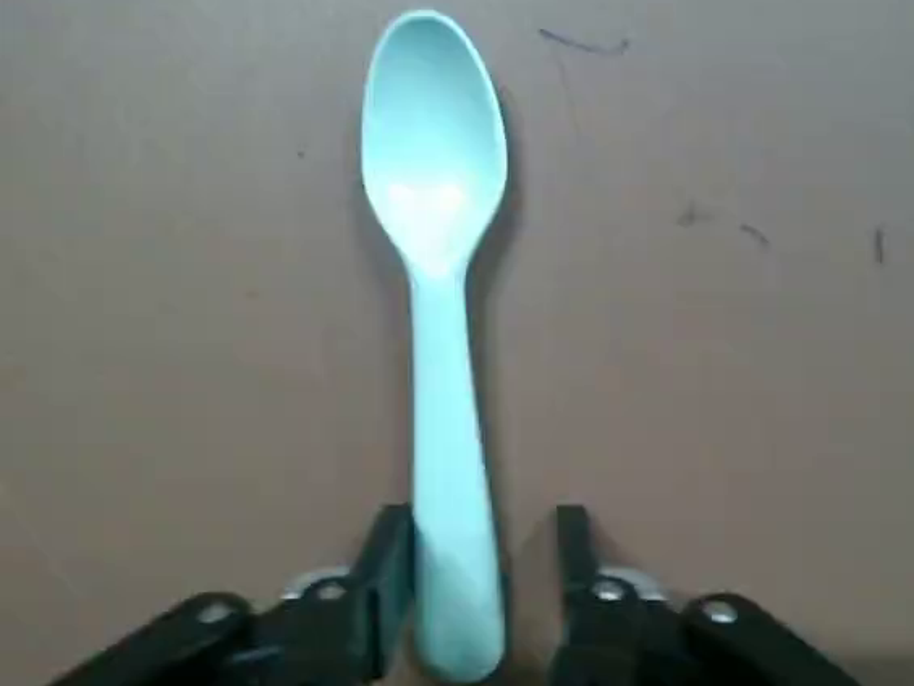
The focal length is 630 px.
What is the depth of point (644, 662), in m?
0.087
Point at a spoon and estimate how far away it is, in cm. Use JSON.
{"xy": [432, 156], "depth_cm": 13.7}
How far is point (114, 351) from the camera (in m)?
0.157
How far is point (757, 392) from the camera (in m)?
0.142
